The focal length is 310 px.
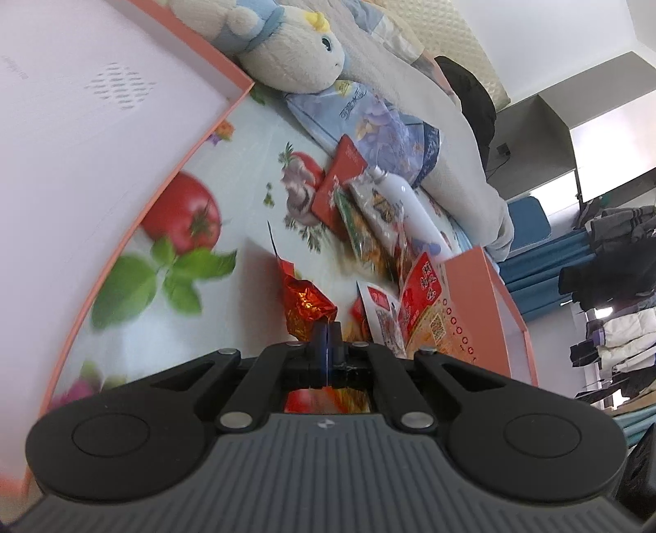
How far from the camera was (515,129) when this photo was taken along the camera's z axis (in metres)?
1.838

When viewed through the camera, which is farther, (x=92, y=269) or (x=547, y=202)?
(x=547, y=202)

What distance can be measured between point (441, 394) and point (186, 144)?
0.233 meters

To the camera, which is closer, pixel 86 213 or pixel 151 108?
pixel 86 213

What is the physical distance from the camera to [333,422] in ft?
0.194

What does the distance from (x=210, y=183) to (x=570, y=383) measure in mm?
2637

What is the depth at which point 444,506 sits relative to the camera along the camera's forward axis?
0.035 meters

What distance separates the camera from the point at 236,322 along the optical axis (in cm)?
19.3

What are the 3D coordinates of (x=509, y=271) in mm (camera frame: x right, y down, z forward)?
(1597, 130, 2369)

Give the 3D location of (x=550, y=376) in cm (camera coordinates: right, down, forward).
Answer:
(175.1, 94.5, 181.4)

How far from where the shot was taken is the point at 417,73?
2.469 feet

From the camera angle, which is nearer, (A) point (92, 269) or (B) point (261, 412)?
(B) point (261, 412)

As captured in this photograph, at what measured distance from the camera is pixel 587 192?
1640 mm

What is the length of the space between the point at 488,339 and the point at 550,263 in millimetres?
2490

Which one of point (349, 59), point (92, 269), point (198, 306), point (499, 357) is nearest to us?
point (92, 269)

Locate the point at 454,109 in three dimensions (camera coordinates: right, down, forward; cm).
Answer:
(39.4, -45.9, 81.9)

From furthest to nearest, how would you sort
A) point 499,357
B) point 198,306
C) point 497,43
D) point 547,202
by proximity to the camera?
point 547,202, point 497,43, point 499,357, point 198,306

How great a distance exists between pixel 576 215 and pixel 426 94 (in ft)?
6.839

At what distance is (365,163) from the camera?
1.359ft

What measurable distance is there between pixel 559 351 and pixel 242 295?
8.558ft

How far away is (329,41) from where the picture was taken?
11.51 inches

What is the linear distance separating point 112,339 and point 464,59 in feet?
6.949

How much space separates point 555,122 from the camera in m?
1.486
